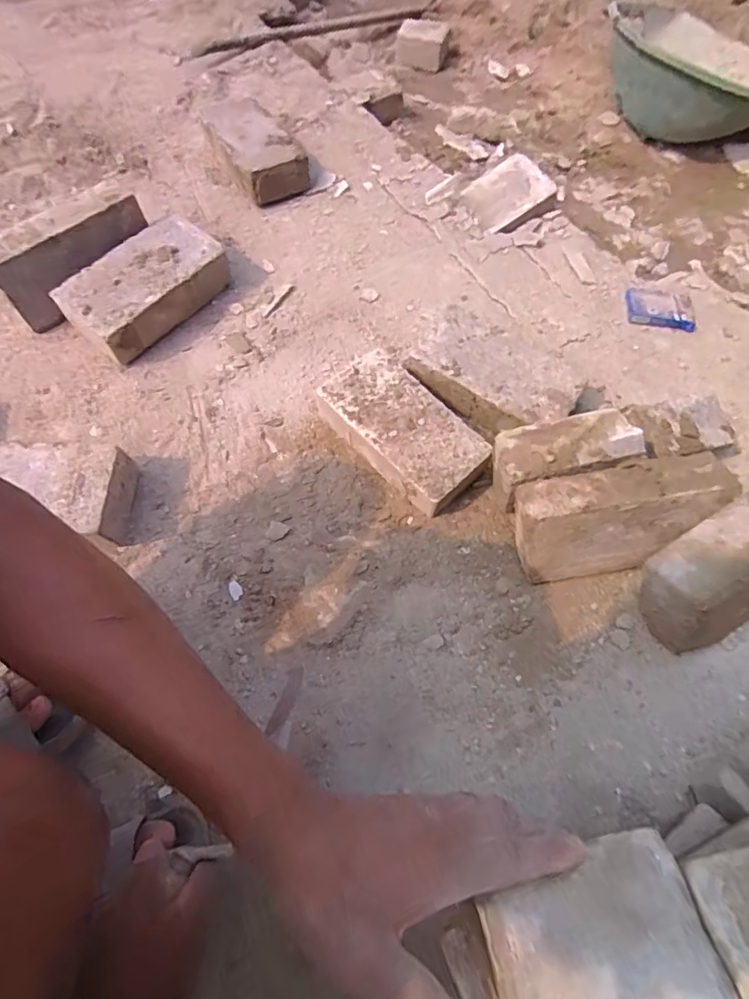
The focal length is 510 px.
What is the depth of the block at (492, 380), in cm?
68.6
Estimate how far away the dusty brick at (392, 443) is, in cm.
65.1
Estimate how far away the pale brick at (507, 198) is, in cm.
84.6
